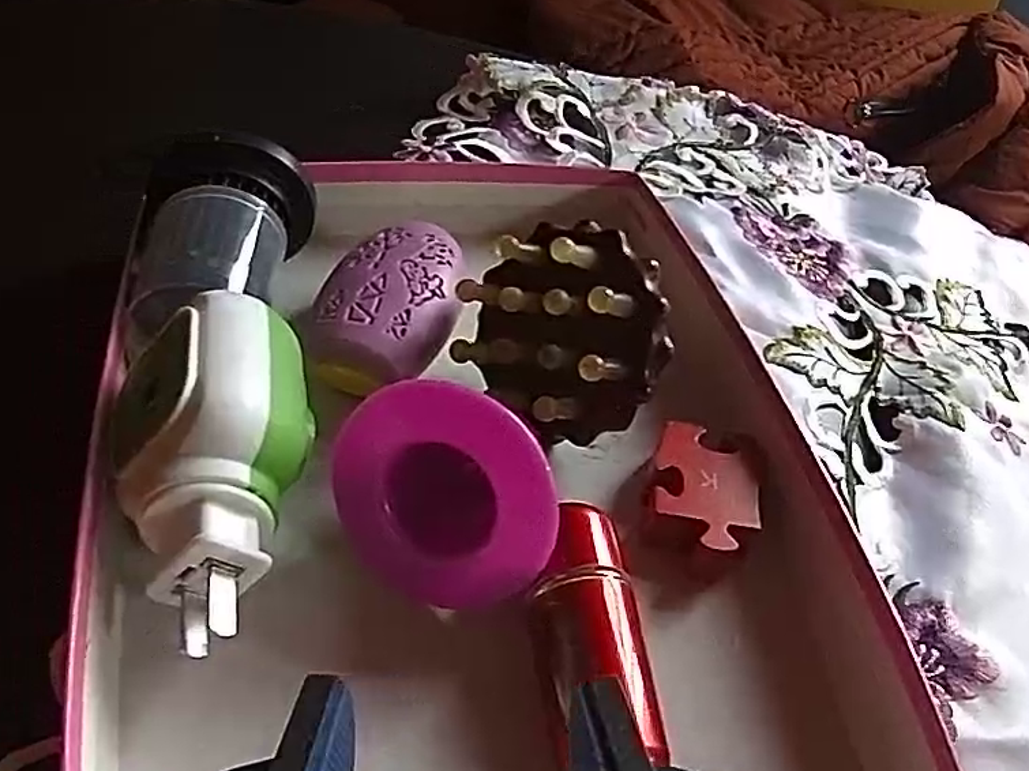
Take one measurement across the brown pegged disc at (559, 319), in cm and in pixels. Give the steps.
Physical size ≈ 5.8 cm
Opposite edges: (499, 263), (647, 401)
Size in the image = sqrt((647 - 499)^2 + (401 - 263)^2) = 202 px
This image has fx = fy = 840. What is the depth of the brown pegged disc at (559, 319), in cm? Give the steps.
Distance from the camera = focal length * physical size / size in the image = 840 * 5.8 / 202 = 24.1 cm
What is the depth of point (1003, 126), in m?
0.573
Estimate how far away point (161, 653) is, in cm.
18.8
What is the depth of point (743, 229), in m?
0.350
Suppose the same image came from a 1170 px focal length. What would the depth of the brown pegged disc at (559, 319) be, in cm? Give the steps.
Distance from the camera = focal length * physical size / size in the image = 1170 * 5.8 / 202 = 33.6 cm
